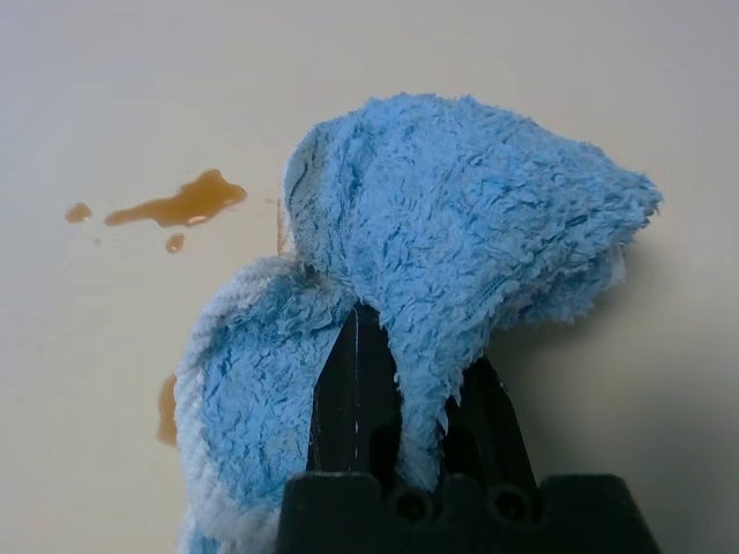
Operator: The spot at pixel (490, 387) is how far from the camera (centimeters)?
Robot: The spot at pixel (490, 387) sits about 8.6 cm away.
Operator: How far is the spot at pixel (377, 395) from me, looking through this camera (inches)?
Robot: Close to 3.2 in.
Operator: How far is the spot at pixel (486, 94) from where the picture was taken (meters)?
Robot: 0.176 m.
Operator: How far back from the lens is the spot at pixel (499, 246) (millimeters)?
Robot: I'd say 93 mm.
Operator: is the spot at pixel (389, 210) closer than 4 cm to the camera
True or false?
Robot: False
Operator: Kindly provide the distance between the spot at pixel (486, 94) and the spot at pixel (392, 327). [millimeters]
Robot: approx 123 mm
